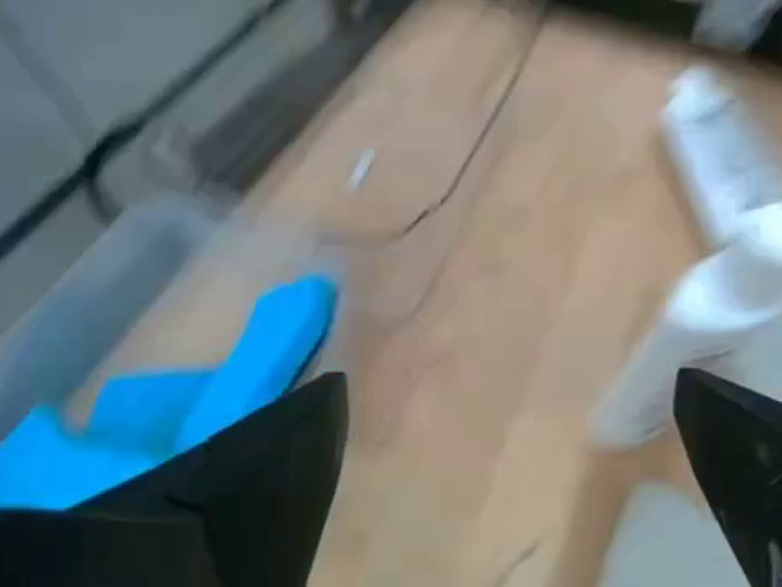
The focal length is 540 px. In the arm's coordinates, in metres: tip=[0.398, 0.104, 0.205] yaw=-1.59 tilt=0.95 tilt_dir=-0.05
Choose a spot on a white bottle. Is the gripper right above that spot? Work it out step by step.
White bottle: at (757, 279)
Spot straight below the gripper: (462, 556)
Error right in the image ≈ 0.094 m
Error up in the image ≈ 0.062 m
Image right, in the arm's axes = (cos(yaw), sin(yaw)) = (cos(-1.59), sin(-1.59)) = (-0.019, -1.000)
Image up, in the arm's axes = (-sin(yaw), cos(yaw)) = (1.000, -0.019)
Move = error right * image right + error up * image up = 0.094 * (-0.019, -1.000) + 0.062 * (1.000, -0.019) = (0.060, -0.095) m
Target = tip + move = (0.398, 0.104) + (0.060, -0.095) = (0.458, 0.009) m
Length of the move = sqrt(0.060^2 + (-0.095)^2) = 0.112 m
Lined up (within 0.02 m)? 0.112 >= 0.02, so no
